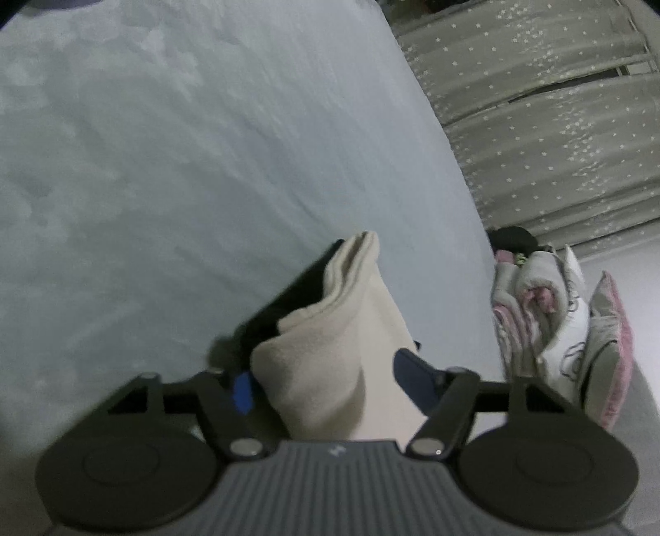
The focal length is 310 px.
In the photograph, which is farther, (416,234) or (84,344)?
(416,234)

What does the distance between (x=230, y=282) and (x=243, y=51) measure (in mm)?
192

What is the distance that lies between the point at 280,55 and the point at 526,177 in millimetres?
2326

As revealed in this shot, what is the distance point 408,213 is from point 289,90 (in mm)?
225

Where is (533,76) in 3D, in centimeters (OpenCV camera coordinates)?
(145.6, -154.9, 153.8)

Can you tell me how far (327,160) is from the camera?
247mm

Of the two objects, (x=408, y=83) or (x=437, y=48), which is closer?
(x=408, y=83)

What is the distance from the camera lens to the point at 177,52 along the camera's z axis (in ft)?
0.426

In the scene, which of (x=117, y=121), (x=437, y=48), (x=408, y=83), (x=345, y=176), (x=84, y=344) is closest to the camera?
(x=84, y=344)

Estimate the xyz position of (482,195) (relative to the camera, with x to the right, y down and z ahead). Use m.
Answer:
(1.112, -0.686, 2.119)

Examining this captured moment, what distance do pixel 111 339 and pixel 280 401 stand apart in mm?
79

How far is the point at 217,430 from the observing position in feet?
0.211

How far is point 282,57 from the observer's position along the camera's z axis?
0.230m

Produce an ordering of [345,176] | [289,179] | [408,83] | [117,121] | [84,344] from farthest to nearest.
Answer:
1. [408,83]
2. [345,176]
3. [289,179]
4. [117,121]
5. [84,344]

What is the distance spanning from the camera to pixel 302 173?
0.211 m

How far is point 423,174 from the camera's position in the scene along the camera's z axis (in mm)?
540

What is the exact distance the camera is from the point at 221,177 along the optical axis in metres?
0.148

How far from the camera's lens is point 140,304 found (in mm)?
100

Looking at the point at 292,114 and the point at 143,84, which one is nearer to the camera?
the point at 143,84

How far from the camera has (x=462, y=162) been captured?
2.077m

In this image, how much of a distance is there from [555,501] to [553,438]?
21 mm

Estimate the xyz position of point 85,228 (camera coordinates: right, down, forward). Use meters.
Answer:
(-0.095, -0.021, 0.085)

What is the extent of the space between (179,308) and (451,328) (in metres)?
0.389
